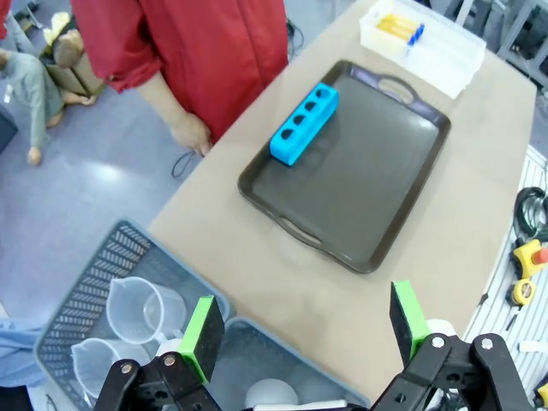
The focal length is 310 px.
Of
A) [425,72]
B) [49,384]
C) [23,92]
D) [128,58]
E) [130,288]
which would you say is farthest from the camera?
[23,92]

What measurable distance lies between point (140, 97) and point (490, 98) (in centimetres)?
192.6

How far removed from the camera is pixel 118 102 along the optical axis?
1.83 m

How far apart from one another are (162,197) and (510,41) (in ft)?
8.42

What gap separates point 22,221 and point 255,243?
1951 millimetres

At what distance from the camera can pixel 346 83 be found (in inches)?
25.19

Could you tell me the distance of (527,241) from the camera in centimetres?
63.0

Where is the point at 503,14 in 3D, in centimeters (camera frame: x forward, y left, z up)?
(203.4, -227.3, 196.3)

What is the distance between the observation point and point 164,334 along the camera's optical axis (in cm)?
40.0

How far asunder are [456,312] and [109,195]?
67.77 inches

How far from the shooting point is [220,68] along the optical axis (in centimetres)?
59.5

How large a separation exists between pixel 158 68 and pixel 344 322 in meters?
0.59

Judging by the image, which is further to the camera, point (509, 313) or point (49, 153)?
point (49, 153)

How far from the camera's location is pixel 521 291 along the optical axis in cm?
56.3

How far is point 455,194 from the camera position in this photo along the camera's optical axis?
55.0 centimetres

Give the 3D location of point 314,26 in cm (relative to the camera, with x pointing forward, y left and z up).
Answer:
(193.5, -26.9, 130.7)

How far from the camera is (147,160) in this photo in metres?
1.65

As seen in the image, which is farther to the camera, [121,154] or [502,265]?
[121,154]

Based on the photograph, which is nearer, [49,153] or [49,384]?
[49,384]

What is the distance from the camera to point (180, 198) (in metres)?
0.57

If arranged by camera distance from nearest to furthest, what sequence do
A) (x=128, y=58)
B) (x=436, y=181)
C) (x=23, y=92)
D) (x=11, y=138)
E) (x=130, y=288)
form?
(x=130, y=288) → (x=128, y=58) → (x=436, y=181) → (x=23, y=92) → (x=11, y=138)

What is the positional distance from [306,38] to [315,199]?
176.9cm

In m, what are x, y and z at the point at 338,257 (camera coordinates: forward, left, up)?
(0.500, -0.102, -0.077)
